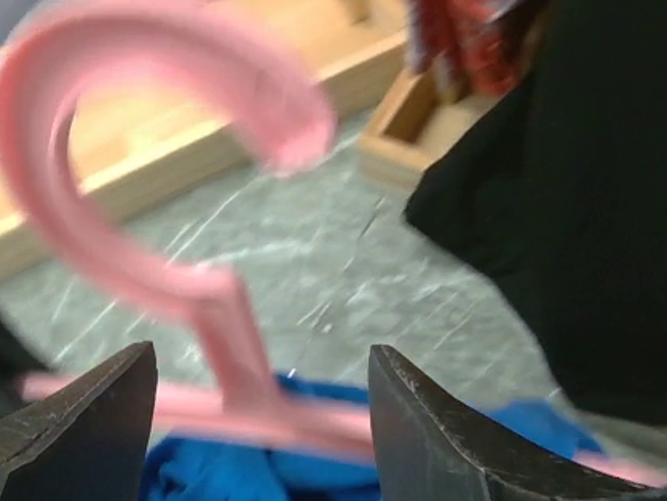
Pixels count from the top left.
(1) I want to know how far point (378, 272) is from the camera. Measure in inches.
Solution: 18.8
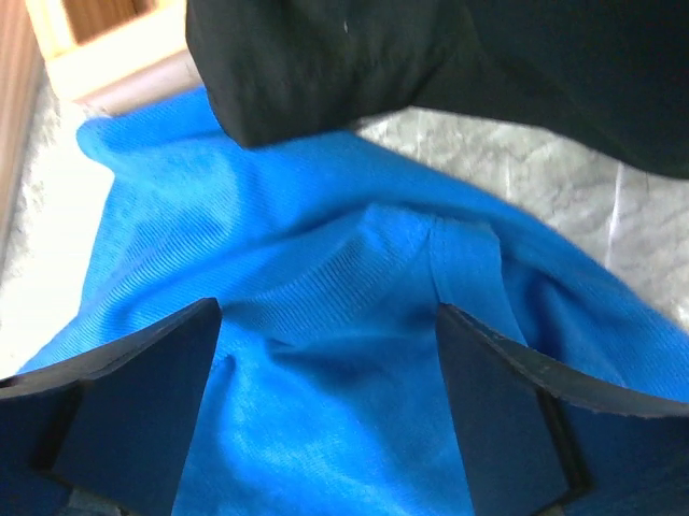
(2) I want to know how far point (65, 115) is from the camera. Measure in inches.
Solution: 8.8
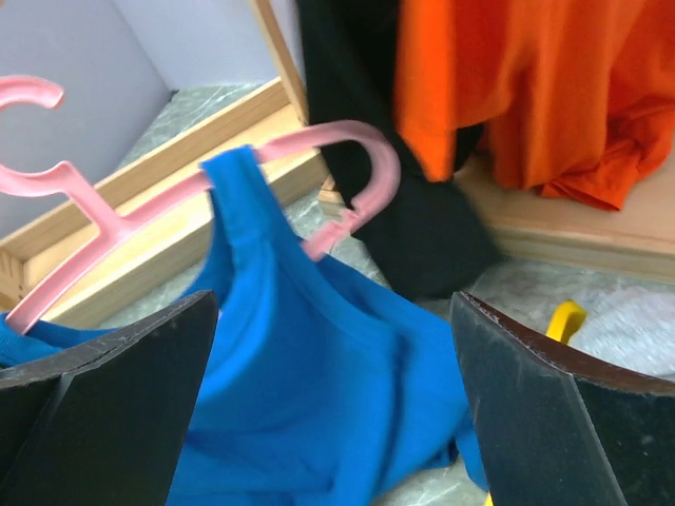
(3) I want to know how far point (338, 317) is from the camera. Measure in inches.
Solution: 13.8
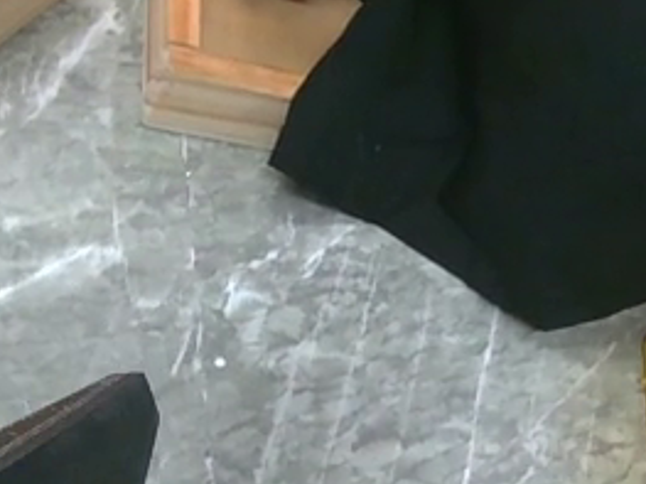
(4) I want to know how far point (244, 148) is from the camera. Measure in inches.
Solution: 20.5
